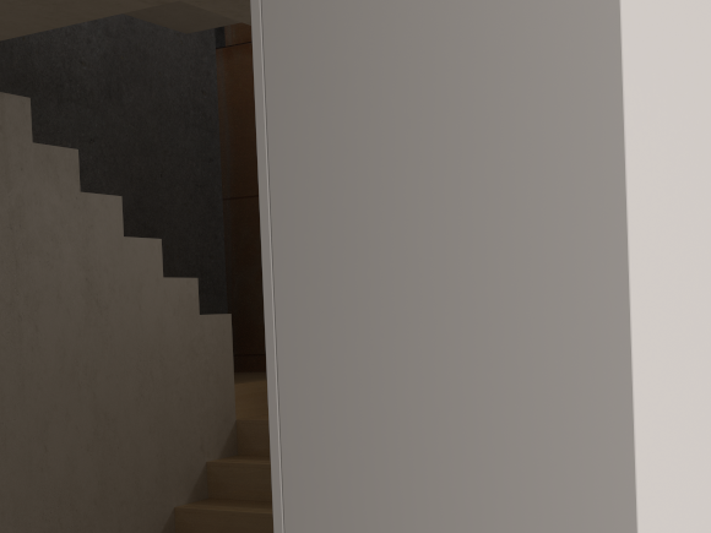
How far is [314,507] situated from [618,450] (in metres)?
0.51

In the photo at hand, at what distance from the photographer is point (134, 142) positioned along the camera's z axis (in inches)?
244

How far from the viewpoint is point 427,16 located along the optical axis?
5.26 feet

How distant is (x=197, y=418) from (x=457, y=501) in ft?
12.6

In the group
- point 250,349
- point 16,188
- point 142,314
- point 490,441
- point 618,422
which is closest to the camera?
point 618,422

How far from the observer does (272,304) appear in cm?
174

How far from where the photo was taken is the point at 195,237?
6597 millimetres

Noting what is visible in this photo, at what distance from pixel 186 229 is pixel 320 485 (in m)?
4.97

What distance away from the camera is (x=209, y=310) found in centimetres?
666

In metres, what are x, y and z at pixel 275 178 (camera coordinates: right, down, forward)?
(-0.13, -0.14, 1.74)

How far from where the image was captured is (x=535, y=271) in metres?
1.51

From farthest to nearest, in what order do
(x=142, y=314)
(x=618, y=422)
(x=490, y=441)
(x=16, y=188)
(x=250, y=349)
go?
(x=250, y=349)
(x=142, y=314)
(x=16, y=188)
(x=490, y=441)
(x=618, y=422)

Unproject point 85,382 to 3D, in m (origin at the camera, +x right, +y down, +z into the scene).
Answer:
(-1.15, 0.50, 4.65)

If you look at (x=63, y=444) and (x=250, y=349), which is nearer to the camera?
(x=63, y=444)

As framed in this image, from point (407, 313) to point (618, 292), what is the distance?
32cm

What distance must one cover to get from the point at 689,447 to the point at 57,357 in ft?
11.0

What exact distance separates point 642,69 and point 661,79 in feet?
0.31

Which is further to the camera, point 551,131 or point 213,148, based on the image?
point 213,148

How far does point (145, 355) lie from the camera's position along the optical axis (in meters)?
4.98

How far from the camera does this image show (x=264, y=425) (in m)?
5.43

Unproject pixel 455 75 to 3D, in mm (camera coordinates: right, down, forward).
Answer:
(144, -273, 1579)

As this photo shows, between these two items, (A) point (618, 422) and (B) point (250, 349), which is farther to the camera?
(B) point (250, 349)

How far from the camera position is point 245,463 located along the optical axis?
17.0ft
